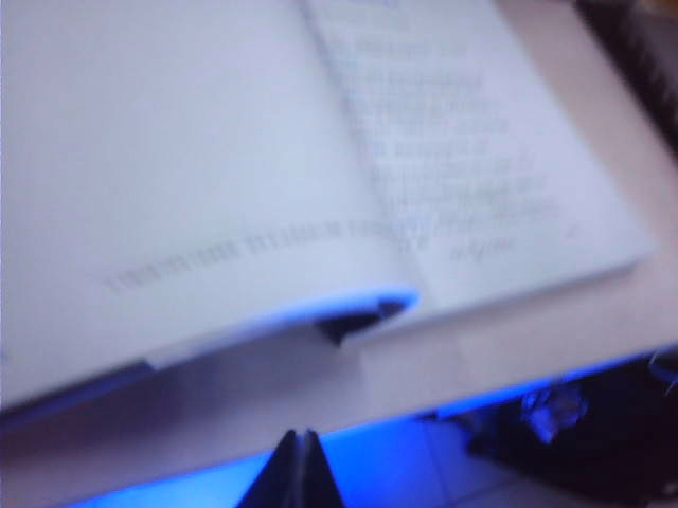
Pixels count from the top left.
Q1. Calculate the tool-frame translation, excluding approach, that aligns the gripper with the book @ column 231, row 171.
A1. Left by 0.026 metres and up by 0.031 metres.

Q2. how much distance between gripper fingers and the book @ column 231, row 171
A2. Around 0.084 metres.

